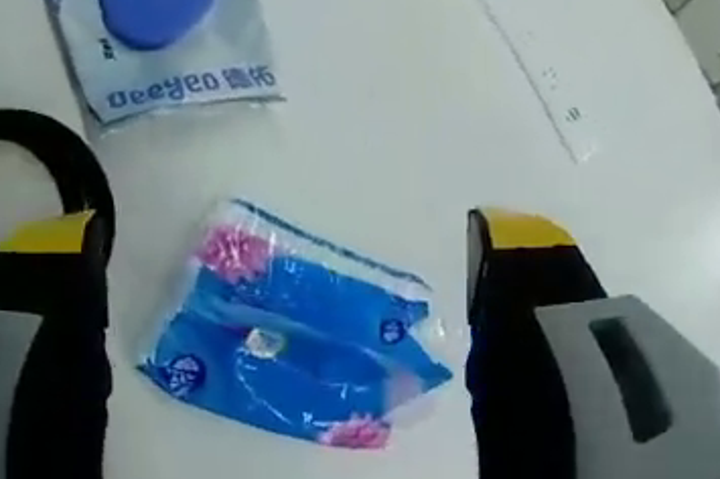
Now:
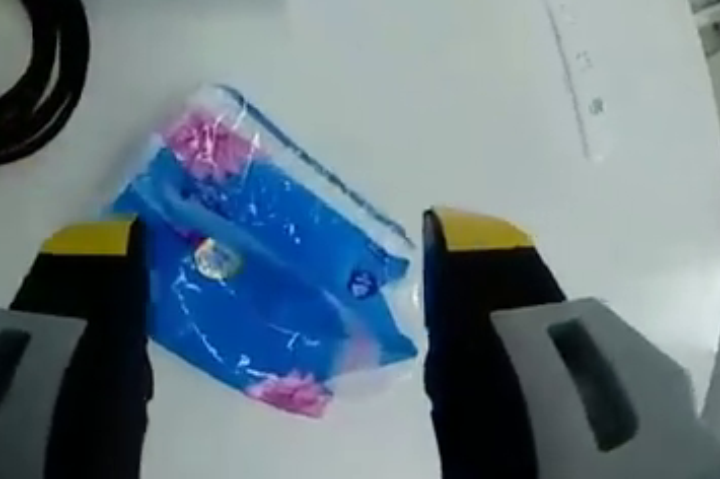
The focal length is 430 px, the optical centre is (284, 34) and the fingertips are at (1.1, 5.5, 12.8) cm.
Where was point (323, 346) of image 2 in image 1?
[371, 389]
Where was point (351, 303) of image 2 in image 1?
[386, 349]
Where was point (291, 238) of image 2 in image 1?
[322, 311]
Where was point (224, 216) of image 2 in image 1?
[262, 308]
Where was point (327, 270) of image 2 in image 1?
[359, 328]
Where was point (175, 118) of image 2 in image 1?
[202, 238]
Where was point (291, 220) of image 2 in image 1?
[318, 295]
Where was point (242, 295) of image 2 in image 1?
[293, 364]
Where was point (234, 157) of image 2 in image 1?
[258, 257]
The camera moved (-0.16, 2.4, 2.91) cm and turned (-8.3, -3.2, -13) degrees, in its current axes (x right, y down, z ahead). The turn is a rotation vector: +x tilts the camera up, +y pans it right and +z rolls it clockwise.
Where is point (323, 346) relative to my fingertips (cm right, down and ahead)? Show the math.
Match in image 1: (371, 389)
Lens distortion: too large to triangulate
Depth by eye ≈ 13.6 cm
Right of the camera ≈ 1.5 cm
Down from the camera ≈ 12.3 cm
Offset = (right, down, depth) - fingertips = (1.5, 12.3, 13.6) - (1.1, 5.5, 12.8) = (0.4, 6.8, 0.8) cm
Between the fingers? no
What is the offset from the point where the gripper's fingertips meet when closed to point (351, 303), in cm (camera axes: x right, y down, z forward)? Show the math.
Match in image 1: (386, 349)
Lens distortion: too large to triangulate
Depth by eye ≈ 14.4 cm
Right of the camera ≈ 2.7 cm
Down from the camera ≈ 10.6 cm
Offset = (right, down, depth) - fingertips = (2.7, 10.6, 14.4) - (1.1, 5.5, 12.8) = (1.6, 5.1, 1.6) cm
Between the fingers? no
